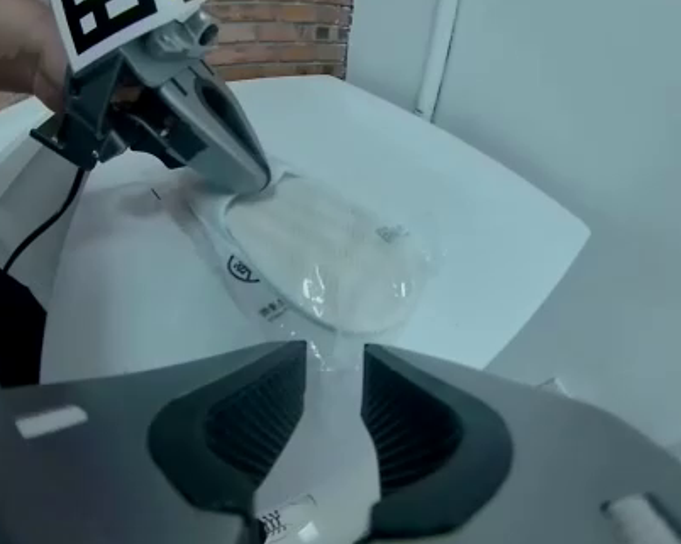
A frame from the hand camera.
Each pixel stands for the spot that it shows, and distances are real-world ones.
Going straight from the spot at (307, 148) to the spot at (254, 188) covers 18.5 cm.
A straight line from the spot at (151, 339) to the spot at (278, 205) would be 15.1 cm long.
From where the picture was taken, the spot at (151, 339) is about 15.5 cm away.
